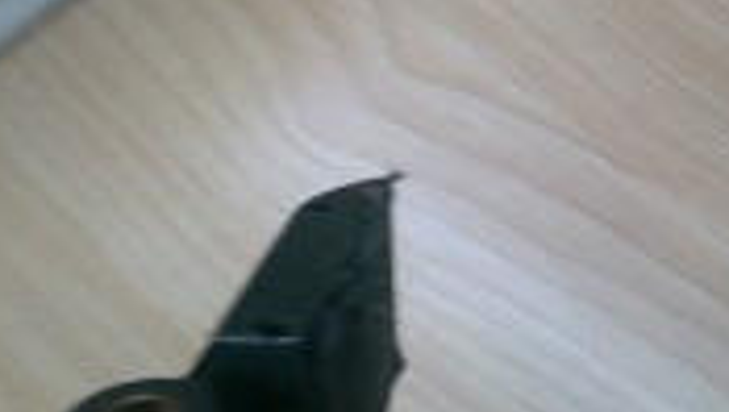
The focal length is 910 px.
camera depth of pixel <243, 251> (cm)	19.2
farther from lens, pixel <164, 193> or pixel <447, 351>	pixel <164, 193>
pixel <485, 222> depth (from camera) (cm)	18.3
